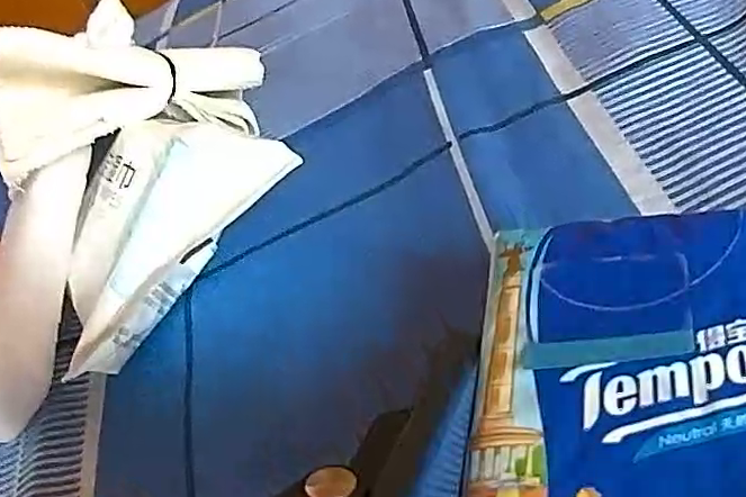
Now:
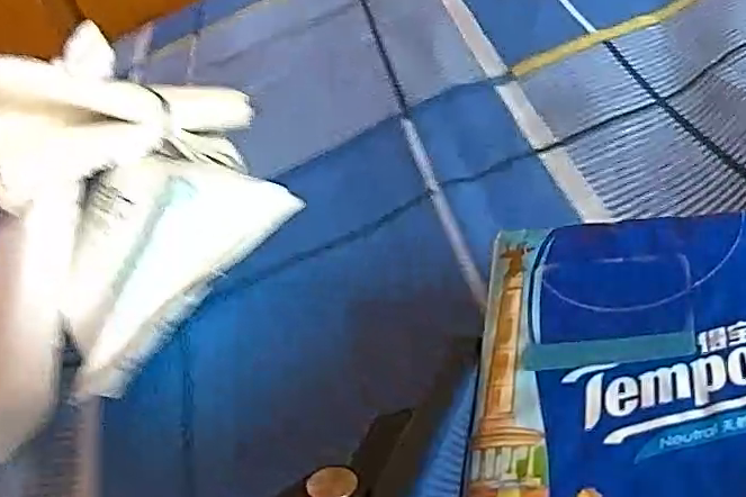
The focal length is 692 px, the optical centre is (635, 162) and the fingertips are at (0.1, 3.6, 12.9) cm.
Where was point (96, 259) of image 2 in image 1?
[99, 228]
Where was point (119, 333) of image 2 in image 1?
[114, 303]
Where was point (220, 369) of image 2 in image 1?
[224, 340]
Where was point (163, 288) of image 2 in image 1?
[158, 254]
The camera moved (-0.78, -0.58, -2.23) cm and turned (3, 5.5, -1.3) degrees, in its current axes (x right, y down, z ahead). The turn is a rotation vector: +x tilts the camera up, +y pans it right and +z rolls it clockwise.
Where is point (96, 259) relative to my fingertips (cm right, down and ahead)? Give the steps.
Match in image 1: (99, 228)
Lens distortion: large, but it has little effect on this depth
Without the rotation = (99, 228) rotated by (-3, -5.5, 1.3) degrees = (-22, 258)
Shift in x = -22 - 96 = -118 px
Pixels from centre = -22 - 635 = -657 px
Depth = (focal length × move right - pixels from centre × move ahead) / shift = (692 × (-0.78) - (-657) × (-2.23)) / (-118) = (-539.76 - 1465.11) / (-118) = -2004.87 / (-118) = 17.0 cm
Right of the camera ≈ -17.3 cm
Down from the camera ≈ 3.1 cm
Offset = (right, down, depth) - fingertips = (-17.3, 3.1, 17.0) - (0.1, 3.6, 12.9) = (-17.4, -0.5, 4.1) cm
Is that point where the fingertips would close? no
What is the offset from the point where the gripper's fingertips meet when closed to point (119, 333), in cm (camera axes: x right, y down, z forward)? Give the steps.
Match in image 1: (114, 303)
Lens distortion: large, but it has little effect on this depth
Without the rotation = (114, 303) rotated by (-3, -5.5, 1.3) degrees = (-10, 341)
Shift in x = -10 - 119 = -129 px
Pixels from centre = -10 - 635 = -645 px
Depth = (focal length × move right - pixels from centre × move ahead) / shift = (692 × (-0.78) - (-645) × (-2.23)) / (-129) = (-539.76 - 1438.35) / (-129) = -1978.11 / (-129) = 15.3 cm
Right of the camera ≈ -14.8 cm
Down from the camera ≈ 4.9 cm
Offset = (right, down, depth) - fingertips = (-14.8, 4.9, 15.3) - (0.1, 3.6, 12.9) = (-14.9, 1.3, 2.4) cm
Is that point where the fingertips would close? no
